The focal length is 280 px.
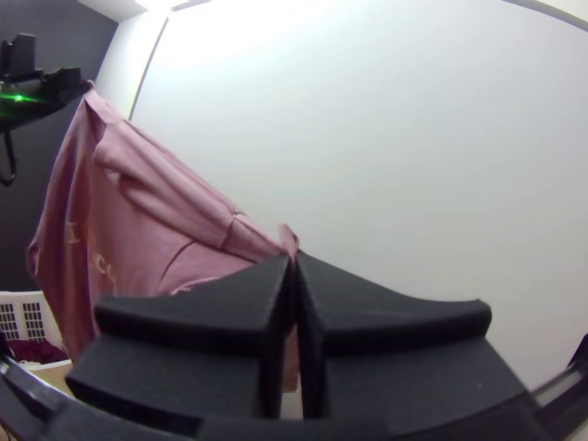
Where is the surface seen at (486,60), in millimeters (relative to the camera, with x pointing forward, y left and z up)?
(420, -415, 327)

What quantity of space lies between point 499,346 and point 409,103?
556 mm

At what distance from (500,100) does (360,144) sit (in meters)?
0.322

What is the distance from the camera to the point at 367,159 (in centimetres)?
53.2

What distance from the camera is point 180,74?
2.384ft

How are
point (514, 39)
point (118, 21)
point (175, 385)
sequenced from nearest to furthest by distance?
1. point (175, 385)
2. point (514, 39)
3. point (118, 21)

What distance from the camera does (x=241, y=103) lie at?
2.103ft

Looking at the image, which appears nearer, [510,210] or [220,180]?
[510,210]

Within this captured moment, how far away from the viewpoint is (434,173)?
1.584ft

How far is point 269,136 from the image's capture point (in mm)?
611

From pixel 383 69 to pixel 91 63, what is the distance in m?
1.374

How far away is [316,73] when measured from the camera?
56.8 cm

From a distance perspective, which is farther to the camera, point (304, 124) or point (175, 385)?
point (304, 124)

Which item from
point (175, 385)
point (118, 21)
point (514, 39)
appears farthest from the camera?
point (118, 21)

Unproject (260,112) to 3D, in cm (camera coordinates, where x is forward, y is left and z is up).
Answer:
(62.0, 7.8, 25.2)

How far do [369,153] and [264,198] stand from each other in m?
0.247

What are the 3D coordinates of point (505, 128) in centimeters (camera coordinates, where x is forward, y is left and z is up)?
(41.8, -42.3, 16.8)

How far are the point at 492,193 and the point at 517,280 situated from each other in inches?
7.48

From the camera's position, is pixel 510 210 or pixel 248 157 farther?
pixel 248 157

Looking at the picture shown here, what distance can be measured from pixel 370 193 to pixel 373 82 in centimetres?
23.8

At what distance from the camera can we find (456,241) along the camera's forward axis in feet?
1.545

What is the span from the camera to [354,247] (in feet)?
1.794

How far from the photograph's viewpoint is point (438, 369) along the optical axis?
1.39 inches
